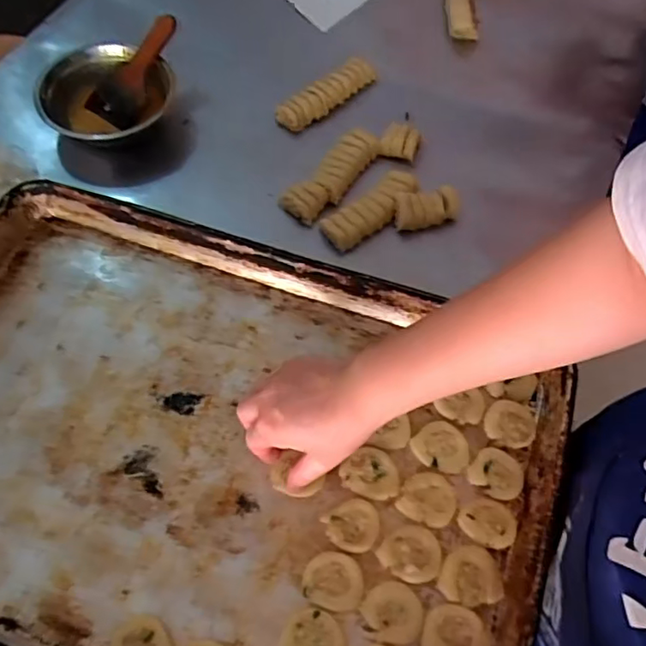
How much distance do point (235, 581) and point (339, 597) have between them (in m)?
0.088

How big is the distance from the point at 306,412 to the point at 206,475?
0.457 feet

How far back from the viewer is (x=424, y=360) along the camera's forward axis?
42.0cm

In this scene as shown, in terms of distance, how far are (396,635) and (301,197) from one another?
460 mm

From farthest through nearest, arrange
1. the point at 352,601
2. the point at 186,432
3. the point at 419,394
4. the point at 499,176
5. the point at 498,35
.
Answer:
the point at 498,35
the point at 499,176
the point at 186,432
the point at 352,601
the point at 419,394

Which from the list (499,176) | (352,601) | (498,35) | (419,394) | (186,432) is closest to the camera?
(419,394)

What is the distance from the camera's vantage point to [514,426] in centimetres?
54.3

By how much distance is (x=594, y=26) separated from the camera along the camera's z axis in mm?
859

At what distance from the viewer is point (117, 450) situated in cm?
53.6

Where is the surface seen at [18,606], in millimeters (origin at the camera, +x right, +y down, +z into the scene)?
(-247, 230, 475)

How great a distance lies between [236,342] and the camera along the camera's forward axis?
0.592 meters

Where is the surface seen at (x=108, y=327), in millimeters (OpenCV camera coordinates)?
(-218, 5, 596)

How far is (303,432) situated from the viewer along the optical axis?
454 millimetres

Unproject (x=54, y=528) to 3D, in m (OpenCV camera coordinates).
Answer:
(-0.232, 0.177, 0.506)

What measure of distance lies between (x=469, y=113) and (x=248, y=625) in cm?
68.6

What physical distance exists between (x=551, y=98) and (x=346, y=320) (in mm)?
524

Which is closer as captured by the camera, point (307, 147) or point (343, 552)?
point (343, 552)

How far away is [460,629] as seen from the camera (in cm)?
46.5

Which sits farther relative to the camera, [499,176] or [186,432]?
[499,176]

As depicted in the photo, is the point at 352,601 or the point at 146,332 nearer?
the point at 352,601

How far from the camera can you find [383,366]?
16.89 inches

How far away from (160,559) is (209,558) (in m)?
0.041

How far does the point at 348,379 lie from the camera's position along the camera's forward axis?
437 mm
